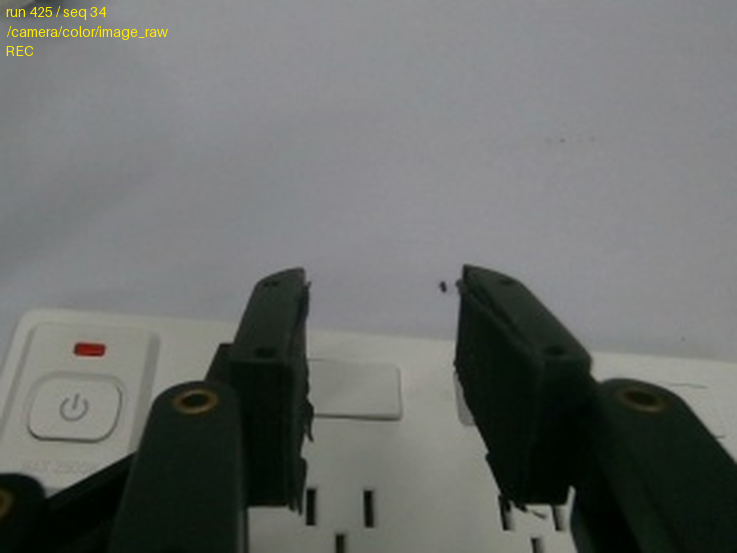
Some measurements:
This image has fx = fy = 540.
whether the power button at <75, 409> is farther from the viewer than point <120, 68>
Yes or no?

No.

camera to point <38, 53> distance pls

Estimated at 20 cm.

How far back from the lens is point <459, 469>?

It's 13 cm away.

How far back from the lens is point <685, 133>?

Point <685, 133> sits about 26 cm away.

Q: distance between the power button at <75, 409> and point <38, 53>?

Roughly 16 cm in a straight line.

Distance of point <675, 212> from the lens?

Close to 23 cm.

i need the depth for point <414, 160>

Point <414, 160> sits about 21 cm away.

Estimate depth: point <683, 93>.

It's 28 cm away.

